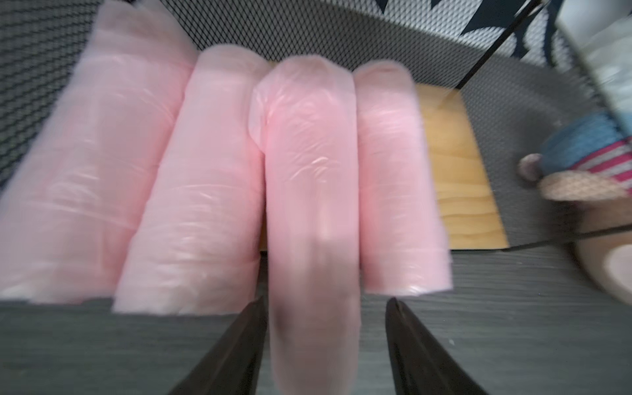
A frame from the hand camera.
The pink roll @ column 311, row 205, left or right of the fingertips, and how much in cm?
left by 0.5 cm

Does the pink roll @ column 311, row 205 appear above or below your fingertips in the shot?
above

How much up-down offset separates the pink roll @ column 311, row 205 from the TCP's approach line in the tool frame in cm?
up by 3.8 cm

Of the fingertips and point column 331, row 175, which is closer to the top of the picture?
point column 331, row 175

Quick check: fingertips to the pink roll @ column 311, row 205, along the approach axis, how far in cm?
approximately 2.2 cm

